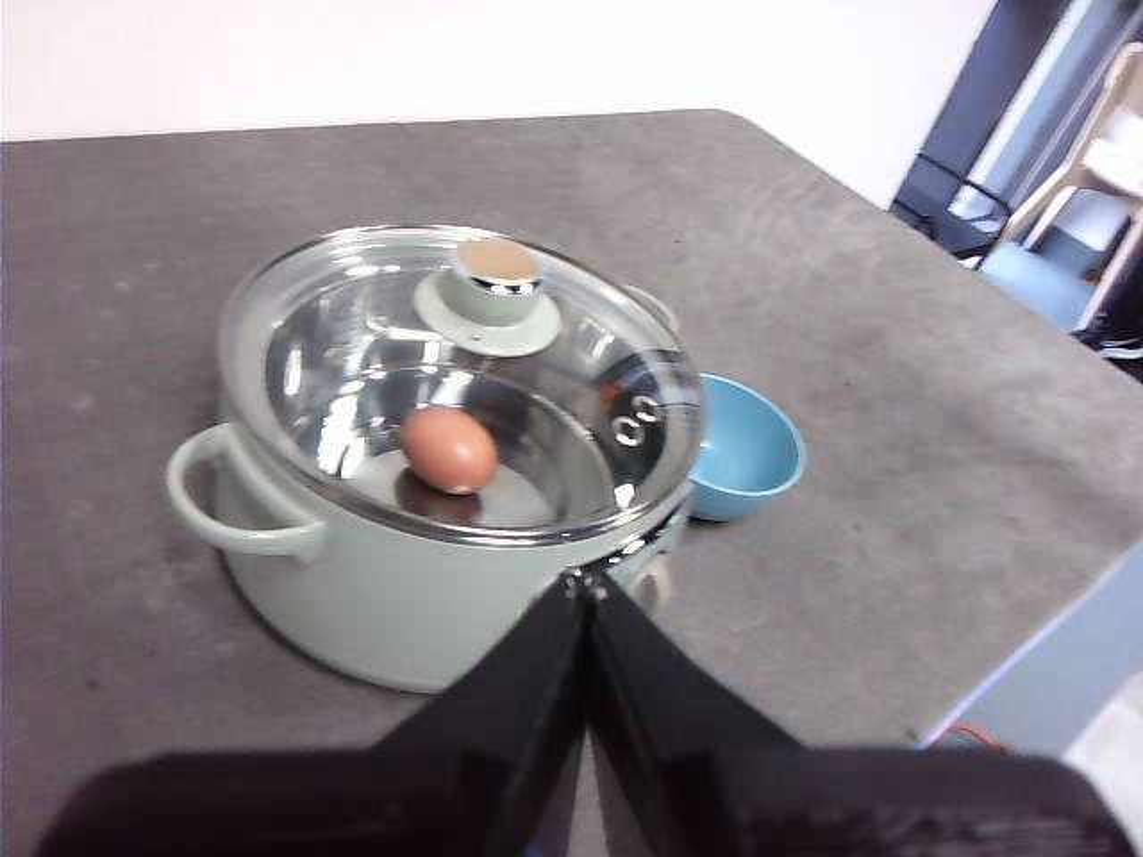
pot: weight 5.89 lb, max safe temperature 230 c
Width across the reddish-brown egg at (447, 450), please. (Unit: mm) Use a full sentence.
To fit around the reddish-brown egg at (447, 450), the fingers should spread 56 millimetres.
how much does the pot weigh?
the pot weighs 5.89 lb.
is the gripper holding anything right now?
no, it doesn't seem to be holding anything
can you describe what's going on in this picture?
a pale green pot with a glass lid sits on a grey table, and a brown egg is visible through the lid. a blue bowl is partly hidden behind the pot on the right. the dark gripper jaws come in from the bottom, and there's a chair in the background.
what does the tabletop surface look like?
it's a dull grey with a mottled, slightly blotchy look.
